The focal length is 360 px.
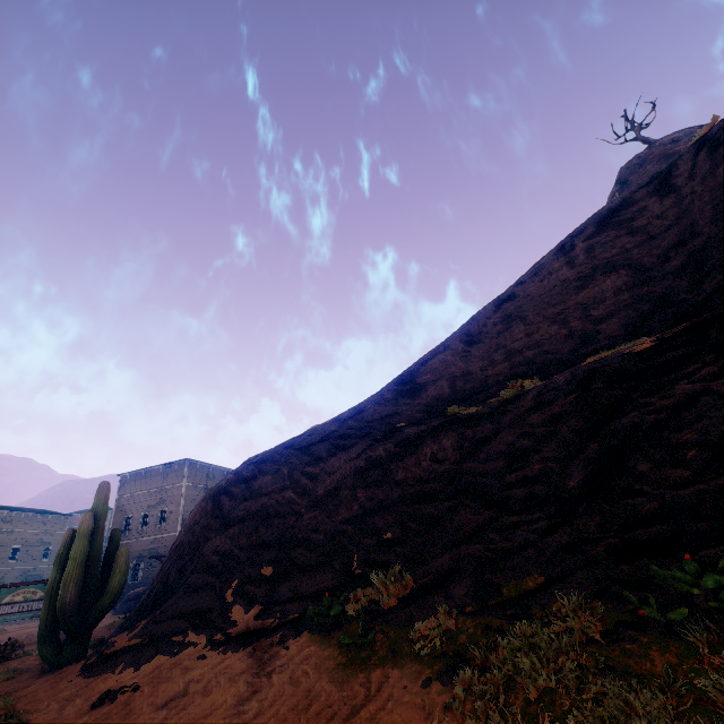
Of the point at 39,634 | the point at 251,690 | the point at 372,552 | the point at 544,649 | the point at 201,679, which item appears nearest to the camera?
the point at 544,649

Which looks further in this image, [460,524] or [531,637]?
[460,524]

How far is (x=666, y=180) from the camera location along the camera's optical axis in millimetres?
11781

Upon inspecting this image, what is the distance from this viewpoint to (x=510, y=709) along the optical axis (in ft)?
10.3

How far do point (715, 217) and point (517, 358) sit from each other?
6.12 metres

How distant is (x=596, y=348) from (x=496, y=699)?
932 centimetres

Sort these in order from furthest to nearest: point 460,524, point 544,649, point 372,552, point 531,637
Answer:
point 372,552, point 460,524, point 531,637, point 544,649

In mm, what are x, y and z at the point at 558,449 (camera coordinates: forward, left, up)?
(6746, -3658, -1634)

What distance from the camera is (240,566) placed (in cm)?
885

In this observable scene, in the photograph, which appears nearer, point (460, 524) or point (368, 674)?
point (368, 674)

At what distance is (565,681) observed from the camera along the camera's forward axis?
315cm

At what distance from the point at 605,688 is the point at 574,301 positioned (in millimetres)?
11306

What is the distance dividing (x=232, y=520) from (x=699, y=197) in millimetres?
16520

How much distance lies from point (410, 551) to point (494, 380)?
272 inches

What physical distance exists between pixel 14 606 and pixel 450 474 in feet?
58.9

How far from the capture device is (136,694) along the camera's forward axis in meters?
5.55

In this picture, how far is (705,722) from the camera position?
94.1 inches

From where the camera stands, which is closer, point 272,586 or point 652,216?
point 272,586

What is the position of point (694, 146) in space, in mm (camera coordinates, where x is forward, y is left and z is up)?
(11602, -10641, 6907)

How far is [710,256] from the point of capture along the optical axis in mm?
9359

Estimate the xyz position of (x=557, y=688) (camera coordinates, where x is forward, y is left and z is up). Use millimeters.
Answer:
(3180, -1714, -2867)

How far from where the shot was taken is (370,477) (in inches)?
380

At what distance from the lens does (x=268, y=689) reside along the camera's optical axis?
4715 millimetres
